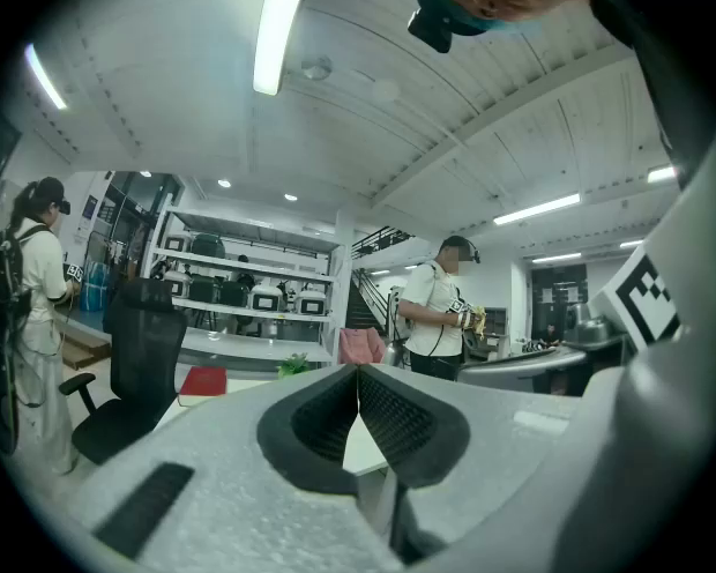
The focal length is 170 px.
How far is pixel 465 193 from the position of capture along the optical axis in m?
2.158

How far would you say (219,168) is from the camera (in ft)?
5.558

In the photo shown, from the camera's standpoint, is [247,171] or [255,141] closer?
[255,141]

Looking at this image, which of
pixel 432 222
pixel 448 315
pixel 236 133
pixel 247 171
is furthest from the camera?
pixel 432 222

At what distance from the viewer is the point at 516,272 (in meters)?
3.489

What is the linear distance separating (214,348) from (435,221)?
12.961 ft

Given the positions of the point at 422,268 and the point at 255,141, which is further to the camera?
the point at 255,141

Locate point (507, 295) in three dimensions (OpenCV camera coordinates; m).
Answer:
(3.549, 0.240, 3.403)

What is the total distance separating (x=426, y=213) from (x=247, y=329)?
162.65 inches

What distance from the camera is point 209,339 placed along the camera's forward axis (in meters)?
1.476

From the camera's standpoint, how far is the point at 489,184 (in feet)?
6.000

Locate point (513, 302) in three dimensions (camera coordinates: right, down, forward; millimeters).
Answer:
(3652, 404, 3309)

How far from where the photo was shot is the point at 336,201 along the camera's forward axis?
98.22 inches

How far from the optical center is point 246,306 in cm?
160.3

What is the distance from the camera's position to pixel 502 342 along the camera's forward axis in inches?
121.66

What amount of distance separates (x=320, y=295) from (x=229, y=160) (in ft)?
7.459

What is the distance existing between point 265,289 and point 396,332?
4.003 ft

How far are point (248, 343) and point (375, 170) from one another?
2637 millimetres

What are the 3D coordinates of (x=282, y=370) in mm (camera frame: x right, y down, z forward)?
(-337, 378, 706)

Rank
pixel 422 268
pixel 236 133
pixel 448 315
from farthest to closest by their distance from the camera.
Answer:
pixel 236 133 > pixel 422 268 > pixel 448 315

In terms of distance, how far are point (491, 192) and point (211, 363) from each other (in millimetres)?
4443

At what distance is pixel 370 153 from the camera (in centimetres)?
174.3
